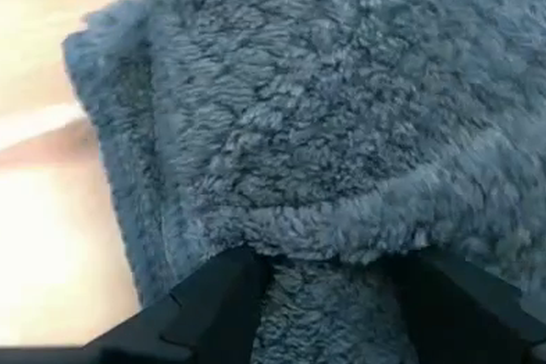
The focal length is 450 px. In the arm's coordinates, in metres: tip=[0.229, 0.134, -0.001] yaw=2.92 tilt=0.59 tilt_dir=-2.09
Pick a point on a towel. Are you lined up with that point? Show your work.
Towel: at (328, 261)
Spot straight below the gripper: (333, 260)
Error right in the image ~ -0.003 m
Error up in the image ~ -0.001 m
Image right, in the arm's axes = (cos(yaw), sin(yaw)) = (cos(2.92), sin(2.92)) = (-0.976, 0.220)
Image up, in the arm's axes = (-sin(yaw), cos(yaw)) = (-0.220, -0.976)
Move = error right * image right + error up * image up = -0.003 * (-0.976, 0.220) + (-0.001) * (-0.220, -0.976) = (0.003, 0.000) m
Goal = tip + move = (0.229, 0.134) + (0.003, 0.000) = (0.232, 0.134) m
Distance to move = sqrt(0.003**2 + 0.000**2) = 0.003 m
Lined up (within 0.02 m)? 0.003 < 0.02, so yes
